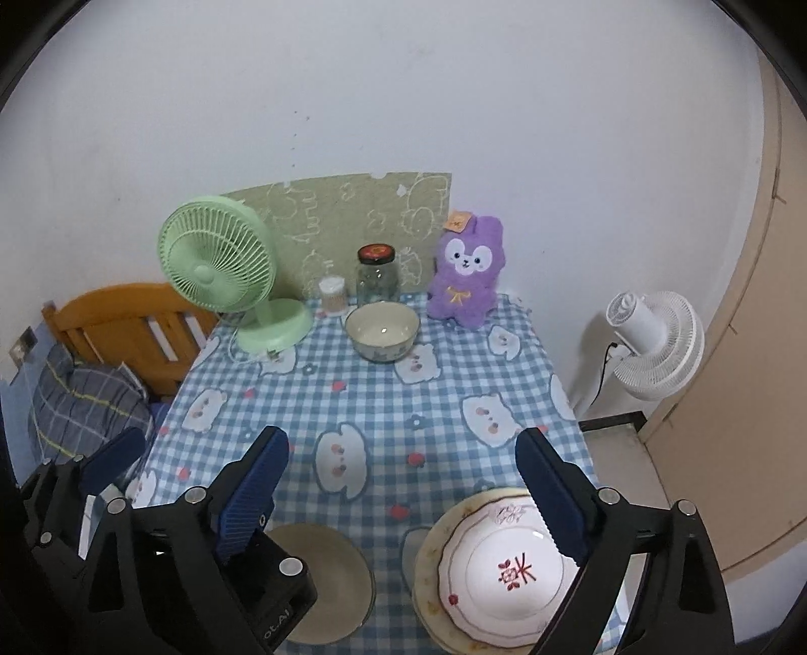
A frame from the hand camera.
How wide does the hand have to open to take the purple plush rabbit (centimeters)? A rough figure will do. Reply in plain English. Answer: It's about 12 cm across.
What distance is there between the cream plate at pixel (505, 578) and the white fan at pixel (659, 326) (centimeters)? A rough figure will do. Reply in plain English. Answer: approx 64 cm
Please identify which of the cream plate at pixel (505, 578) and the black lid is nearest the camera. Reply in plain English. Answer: Going with the cream plate.
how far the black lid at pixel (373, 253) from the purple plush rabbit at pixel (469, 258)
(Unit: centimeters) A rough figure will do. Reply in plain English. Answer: roughly 18 cm
